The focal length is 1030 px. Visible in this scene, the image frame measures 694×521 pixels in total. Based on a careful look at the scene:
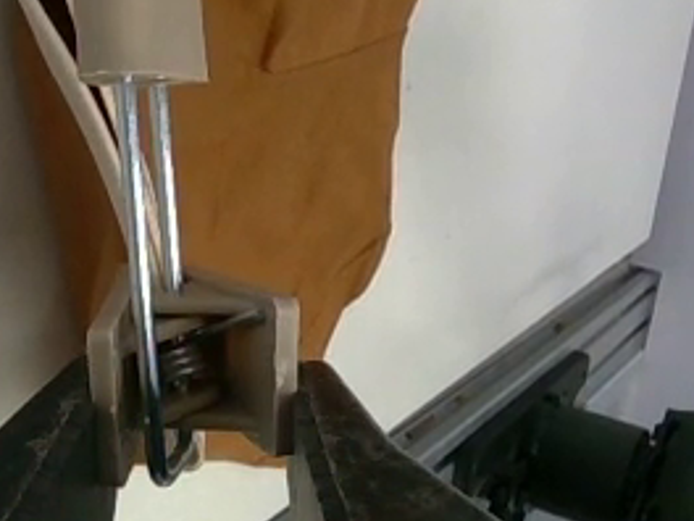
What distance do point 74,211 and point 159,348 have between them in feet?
0.29

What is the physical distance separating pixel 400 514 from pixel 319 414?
0.03 metres

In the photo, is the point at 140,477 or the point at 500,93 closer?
the point at 140,477

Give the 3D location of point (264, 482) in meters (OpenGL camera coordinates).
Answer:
(-0.027, -0.072, -0.334)

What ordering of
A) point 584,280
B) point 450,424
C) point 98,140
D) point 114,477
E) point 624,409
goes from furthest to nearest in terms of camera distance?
point 624,409, point 584,280, point 450,424, point 98,140, point 114,477

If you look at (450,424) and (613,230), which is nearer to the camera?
(450,424)

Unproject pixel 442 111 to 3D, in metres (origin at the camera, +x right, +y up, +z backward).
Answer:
(0.035, 0.056, -0.393)

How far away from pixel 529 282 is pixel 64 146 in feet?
1.26

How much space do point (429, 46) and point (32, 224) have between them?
19.7 centimetres

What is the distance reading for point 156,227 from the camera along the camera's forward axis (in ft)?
0.44

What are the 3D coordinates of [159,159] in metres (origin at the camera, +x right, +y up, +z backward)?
(-0.024, 0.013, -0.130)

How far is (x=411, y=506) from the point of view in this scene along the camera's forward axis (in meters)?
0.09

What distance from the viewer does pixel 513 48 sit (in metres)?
0.45

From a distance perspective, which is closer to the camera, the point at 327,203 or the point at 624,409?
the point at 327,203

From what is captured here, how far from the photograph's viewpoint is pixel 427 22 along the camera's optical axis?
0.36m

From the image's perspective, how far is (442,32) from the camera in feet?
1.23

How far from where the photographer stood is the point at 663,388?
2.823ft

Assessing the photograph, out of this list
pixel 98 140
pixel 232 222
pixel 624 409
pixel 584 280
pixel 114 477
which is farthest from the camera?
pixel 624 409

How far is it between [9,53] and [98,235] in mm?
42

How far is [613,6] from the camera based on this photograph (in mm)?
570

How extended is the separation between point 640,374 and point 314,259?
24.18 inches

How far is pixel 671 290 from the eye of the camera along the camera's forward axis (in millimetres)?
841

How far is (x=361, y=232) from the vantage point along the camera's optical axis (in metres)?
0.33
